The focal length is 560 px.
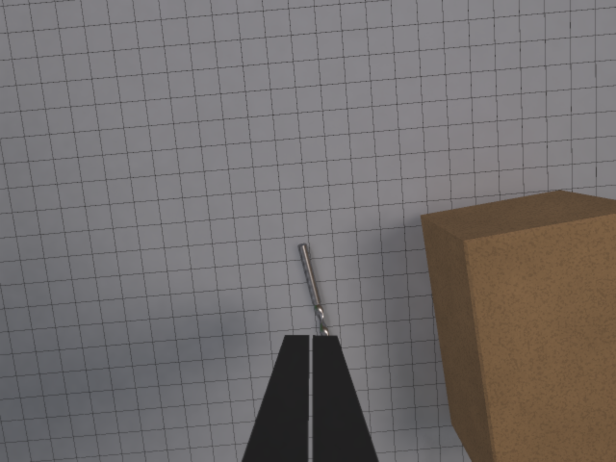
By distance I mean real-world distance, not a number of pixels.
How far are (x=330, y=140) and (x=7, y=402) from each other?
0.556 ft

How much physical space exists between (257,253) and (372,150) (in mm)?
60

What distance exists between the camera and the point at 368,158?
8.49 inches

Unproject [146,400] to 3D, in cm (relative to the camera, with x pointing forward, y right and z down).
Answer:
(23.0, -6.6, 7.0)

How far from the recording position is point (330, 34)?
0.208 m

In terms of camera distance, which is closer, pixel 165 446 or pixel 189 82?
pixel 189 82

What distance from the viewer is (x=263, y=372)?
0.750ft

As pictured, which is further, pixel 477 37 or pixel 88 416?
pixel 88 416

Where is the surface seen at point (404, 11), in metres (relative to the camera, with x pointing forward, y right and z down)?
(0.207, 0.036, -0.082)

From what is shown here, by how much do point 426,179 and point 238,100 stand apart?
7.9cm

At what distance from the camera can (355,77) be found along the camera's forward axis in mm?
211

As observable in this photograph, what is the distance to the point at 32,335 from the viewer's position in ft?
0.738

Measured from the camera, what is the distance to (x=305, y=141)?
0.703ft

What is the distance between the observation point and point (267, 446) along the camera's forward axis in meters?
0.104

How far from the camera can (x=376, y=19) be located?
8.18 inches

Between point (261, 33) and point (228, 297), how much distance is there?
0.337 feet
